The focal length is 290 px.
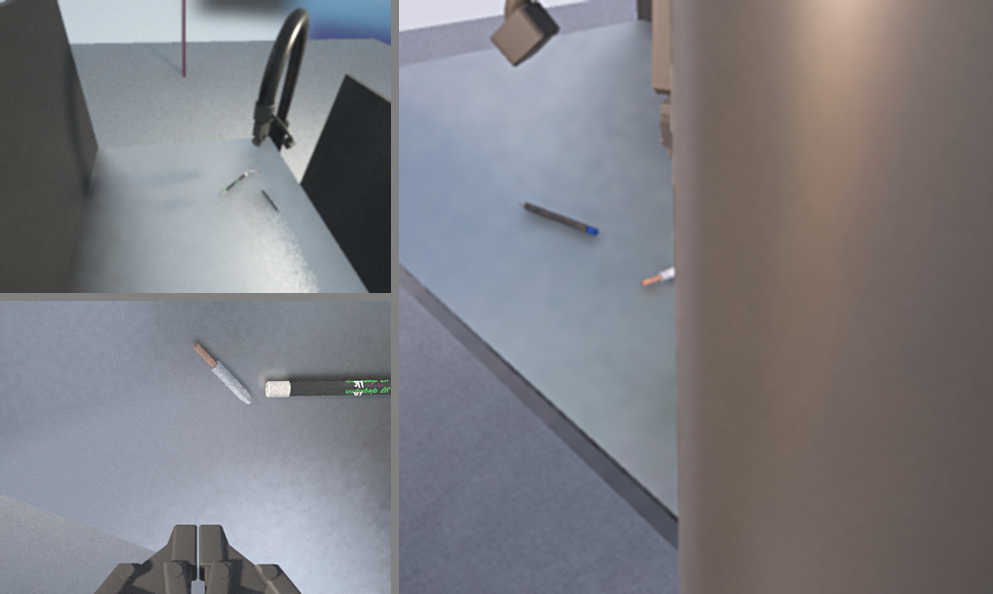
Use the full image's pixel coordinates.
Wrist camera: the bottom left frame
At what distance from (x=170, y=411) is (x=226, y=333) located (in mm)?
67

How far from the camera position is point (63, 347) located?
0.595 ft

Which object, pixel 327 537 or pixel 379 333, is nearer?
pixel 379 333

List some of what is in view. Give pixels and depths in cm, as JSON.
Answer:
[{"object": "pencil", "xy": [327, 388], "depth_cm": 18.5}, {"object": "plug", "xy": [224, 376], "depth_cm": 18.4}]

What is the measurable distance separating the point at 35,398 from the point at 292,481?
0.706 ft

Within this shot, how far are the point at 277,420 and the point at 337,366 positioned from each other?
0.053m

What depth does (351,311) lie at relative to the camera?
16.5 centimetres

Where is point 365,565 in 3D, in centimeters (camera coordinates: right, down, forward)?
(20.0, 13.9, 33.9)

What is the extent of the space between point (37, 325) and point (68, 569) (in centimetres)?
209.8

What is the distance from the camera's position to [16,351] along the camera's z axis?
18.4cm

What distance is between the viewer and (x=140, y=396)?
20.3 cm

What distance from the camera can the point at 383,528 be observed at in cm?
29.3

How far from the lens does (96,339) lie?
178 millimetres

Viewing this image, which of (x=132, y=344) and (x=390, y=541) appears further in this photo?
(x=390, y=541)

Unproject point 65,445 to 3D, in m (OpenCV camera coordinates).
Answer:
(-0.105, -0.002, 0.232)

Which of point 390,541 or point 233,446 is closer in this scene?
point 233,446

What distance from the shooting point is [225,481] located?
0.255 metres

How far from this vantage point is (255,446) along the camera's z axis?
22.9 centimetres
